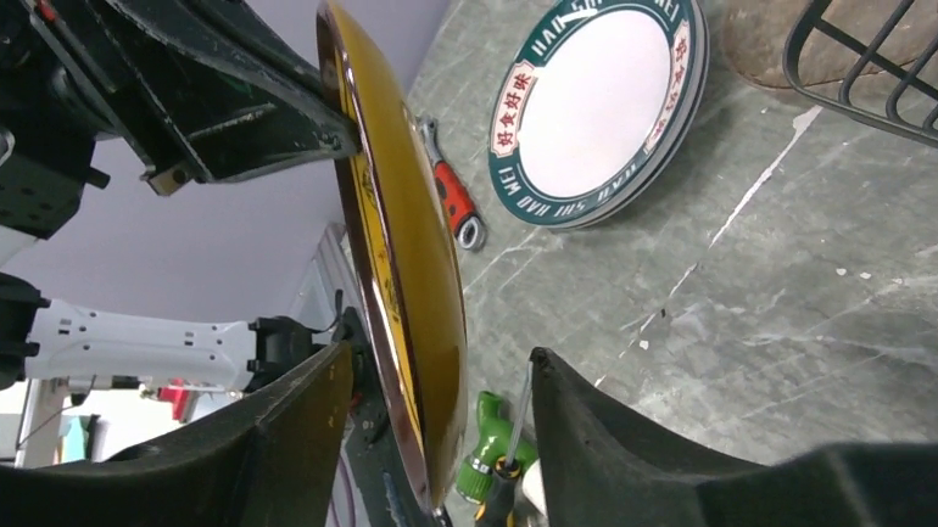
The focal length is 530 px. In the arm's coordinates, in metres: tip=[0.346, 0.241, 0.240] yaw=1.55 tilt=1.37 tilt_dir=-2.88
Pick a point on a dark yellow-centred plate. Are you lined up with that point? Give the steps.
Dark yellow-centred plate: at (401, 242)
Going straight down, the gripper lands at: (795, 415)
Gap right in the picture ≈ 0.037 m, ignoring height (the point only appears left of the landing spot because of the viewpoint)
Gap up in the picture ≈ 0.012 m
Picture right, in the arm's axes = (cos(yaw), sin(yaw)) = (cos(1.55), sin(1.55)) = (0.021, 1.000)
Picture up, in the arm's axes = (-sin(yaw), cos(yaw)) = (-1.000, 0.021)
Move = gap right × picture right + gap up × picture up = 0.037 × (0.021, 1.000) + 0.012 × (-1.000, 0.021) = (-0.011, 0.037) m
New position = tip + move = (0.346, 0.241) + (-0.011, 0.037) = (0.335, 0.278) m
Distance to move = √((-0.011)² + 0.037²) = 0.039 m
Lined up (within 0.02 m)? 0.039 ≥ 0.02, so no
